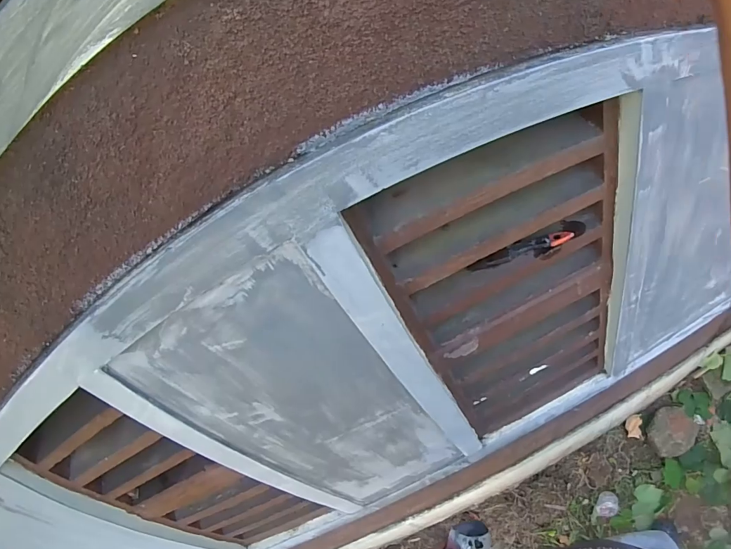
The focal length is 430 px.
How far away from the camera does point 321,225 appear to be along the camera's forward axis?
1.397 feet

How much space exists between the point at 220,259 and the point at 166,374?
0.196 m

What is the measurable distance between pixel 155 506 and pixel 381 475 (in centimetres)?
53.9

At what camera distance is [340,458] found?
787 millimetres

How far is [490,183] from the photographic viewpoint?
1.662 ft

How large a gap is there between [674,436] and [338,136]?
5.030 ft

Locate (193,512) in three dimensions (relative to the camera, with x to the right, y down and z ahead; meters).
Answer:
(-0.439, 0.508, 0.834)

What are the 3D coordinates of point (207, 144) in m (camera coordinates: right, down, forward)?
(-0.145, -0.113, 0.353)

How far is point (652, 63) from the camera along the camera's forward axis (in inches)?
14.27

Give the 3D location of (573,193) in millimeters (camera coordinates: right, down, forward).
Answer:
(296, -124, 572)

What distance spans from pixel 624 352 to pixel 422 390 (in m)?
0.509

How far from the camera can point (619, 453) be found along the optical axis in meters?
1.247

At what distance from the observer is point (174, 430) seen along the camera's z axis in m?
0.591

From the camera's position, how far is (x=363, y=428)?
2.409ft

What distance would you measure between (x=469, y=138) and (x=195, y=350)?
1.277 feet

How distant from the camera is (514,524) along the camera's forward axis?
1.266 meters

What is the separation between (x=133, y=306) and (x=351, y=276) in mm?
248

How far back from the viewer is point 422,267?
1.904 ft
